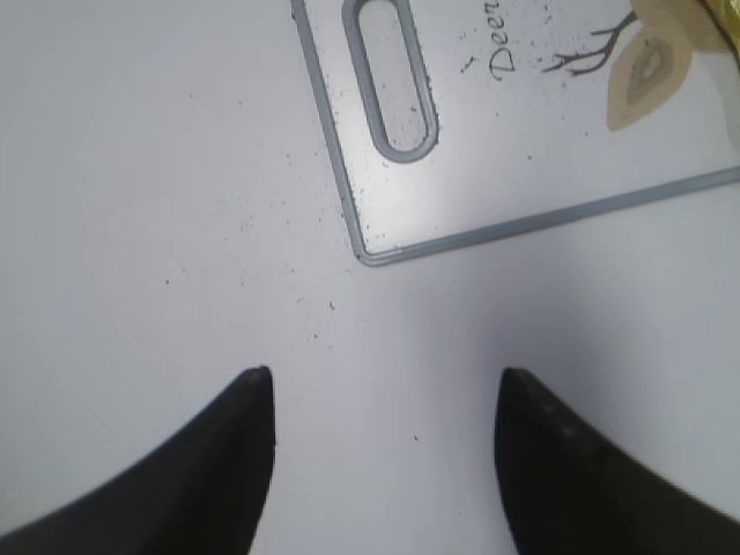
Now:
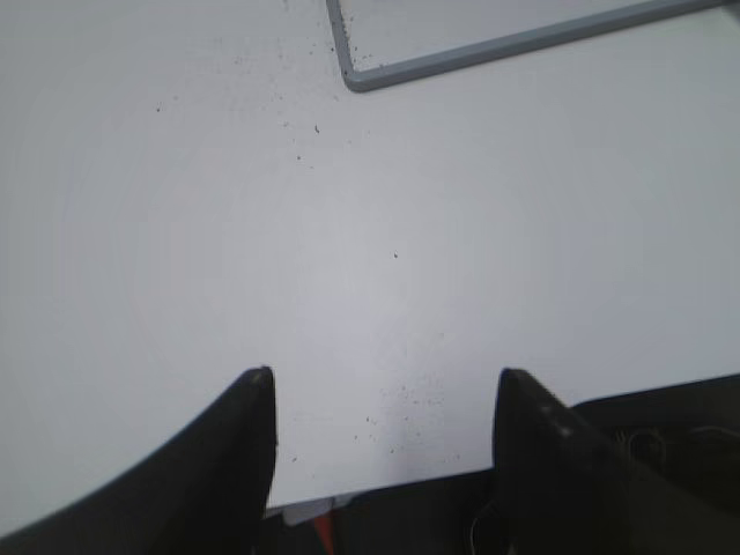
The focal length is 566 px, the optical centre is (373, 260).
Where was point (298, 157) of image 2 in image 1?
[316, 337]
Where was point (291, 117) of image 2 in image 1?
[306, 293]
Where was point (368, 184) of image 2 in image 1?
[386, 367]
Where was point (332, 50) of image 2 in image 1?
[342, 217]
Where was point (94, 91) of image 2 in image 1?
[103, 260]
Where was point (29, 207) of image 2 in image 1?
[64, 382]
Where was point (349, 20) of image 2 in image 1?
[359, 189]
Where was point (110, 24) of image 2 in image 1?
[105, 181]
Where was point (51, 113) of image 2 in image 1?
[64, 284]
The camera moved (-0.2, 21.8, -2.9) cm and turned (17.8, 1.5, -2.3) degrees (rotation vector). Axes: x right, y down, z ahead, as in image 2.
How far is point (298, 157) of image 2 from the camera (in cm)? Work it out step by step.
Same point in image 1: (316, 337)
Lens distortion: small
With the camera's turn undone = (316, 337) rotated by (-17.8, -1.5, 2.3) degrees = (287, 528)
Disparity in y = 528 - 157 = 371 px
Pixels from centre = 528 - 260 = 268 px
Depth = (focal length * move down - pixels from centre * move ahead) / disparity = (566 * 21.8 - 268 * (-2.9)) / 371 = (12338.8 - (-777.2)) / 371 = 13116 / 371 = 35.4 cm
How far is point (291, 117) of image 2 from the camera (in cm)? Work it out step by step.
Same point in image 1: (306, 293)
Lens distortion: small
With the camera's turn undone = (306, 293) rotated by (-17.8, -1.5, 2.3) degrees = (281, 476)
Disparity in y = 476 - 117 = 359 px
Pixels from centre = 476 - 260 = 216 px
Depth = (focal length * move down - pixels from centre * move ahead) / disparity = (566 * 21.8 - 216 * (-2.9)) / 359 = (12338.8 - (-626.4)) / 359 = 12965.2 / 359 = 36.1 cm
